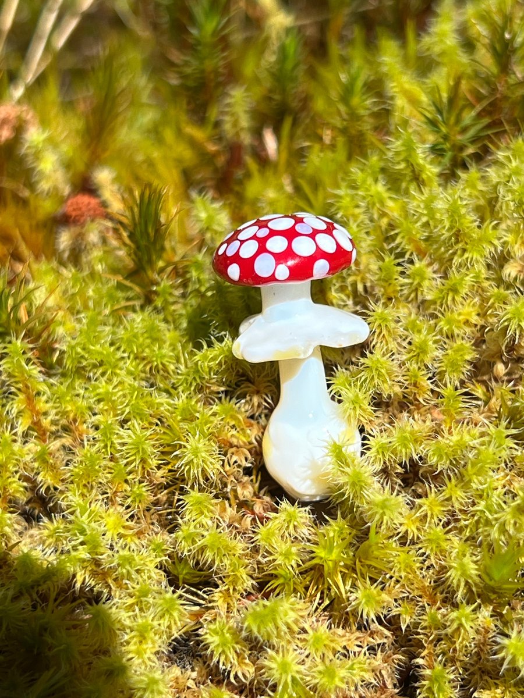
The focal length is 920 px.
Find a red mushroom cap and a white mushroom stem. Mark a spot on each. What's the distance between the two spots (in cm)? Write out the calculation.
Red mushroom cap: pixel (284, 250), depth ≈ 12.5 cm
White mushroom stem: pixel (303, 407), depth ≈ 13.4 cm
Difference across the image ≈ 2.2 cm
Depth difference = 13.4 − 12.5 = 0.9 cm
Straight-line distance = √(difference across the image² + depth difference²) = √(2.2² + 0.9²) = 2.4 cm
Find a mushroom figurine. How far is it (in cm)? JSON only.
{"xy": [294, 338], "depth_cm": 12.9}
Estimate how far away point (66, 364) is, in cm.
14.5
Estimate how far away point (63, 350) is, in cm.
14.7
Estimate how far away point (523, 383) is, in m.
0.14
